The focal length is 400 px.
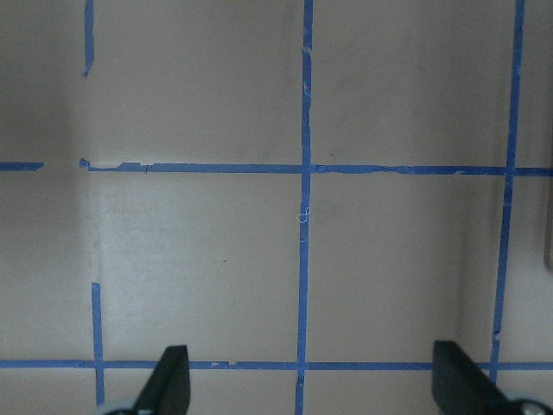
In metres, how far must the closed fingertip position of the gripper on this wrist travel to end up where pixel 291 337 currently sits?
0.338

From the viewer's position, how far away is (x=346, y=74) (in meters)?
0.450

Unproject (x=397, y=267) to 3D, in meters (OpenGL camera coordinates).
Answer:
(0.137, -0.074, -0.476)

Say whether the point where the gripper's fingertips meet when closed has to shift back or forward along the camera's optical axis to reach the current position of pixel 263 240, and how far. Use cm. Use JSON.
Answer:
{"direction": "forward", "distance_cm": 31.0}

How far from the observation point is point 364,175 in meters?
0.463

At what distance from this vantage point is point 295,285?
476 mm

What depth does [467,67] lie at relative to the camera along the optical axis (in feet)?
1.481

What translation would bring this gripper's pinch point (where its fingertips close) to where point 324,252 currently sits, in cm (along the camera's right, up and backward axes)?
(4.0, 0.5, -31.3)

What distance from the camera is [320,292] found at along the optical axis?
1.566 feet

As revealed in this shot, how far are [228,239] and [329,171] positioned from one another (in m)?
0.142

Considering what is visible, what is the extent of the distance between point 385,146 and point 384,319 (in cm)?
20.7

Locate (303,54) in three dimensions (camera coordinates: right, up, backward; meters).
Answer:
(0.025, 0.169, -0.447)

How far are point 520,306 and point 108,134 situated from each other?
20.82 inches

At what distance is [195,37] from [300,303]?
1.074 feet

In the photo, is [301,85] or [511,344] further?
[511,344]

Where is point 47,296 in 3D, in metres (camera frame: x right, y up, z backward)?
(-0.277, -0.108, -0.472)

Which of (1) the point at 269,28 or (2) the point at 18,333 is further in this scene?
(2) the point at 18,333

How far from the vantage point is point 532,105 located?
457 mm

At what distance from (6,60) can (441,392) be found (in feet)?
1.724

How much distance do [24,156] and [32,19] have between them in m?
0.151

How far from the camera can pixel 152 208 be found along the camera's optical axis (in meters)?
0.463

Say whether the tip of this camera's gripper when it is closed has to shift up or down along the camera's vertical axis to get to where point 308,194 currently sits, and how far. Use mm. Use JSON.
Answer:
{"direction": "up", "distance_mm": 72}

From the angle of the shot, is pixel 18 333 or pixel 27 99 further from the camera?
pixel 18 333

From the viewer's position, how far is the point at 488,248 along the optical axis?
47.5cm

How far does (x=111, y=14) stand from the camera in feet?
1.440
